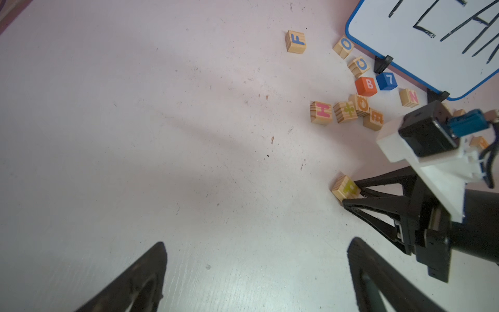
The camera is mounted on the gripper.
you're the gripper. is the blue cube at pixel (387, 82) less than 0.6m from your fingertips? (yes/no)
Yes

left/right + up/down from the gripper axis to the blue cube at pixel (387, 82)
Move the gripper 26.3cm to the right and 5.0cm up.

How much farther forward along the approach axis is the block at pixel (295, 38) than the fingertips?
Around 27.8cm forward.

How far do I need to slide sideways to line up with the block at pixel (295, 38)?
It's 7.6cm to the right.

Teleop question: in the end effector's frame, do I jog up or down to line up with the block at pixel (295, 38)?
In the gripper's frame, the vertical direction toward the block at pixel (295, 38) is up.

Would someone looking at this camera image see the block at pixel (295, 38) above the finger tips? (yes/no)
Yes.

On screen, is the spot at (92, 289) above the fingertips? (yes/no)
No.

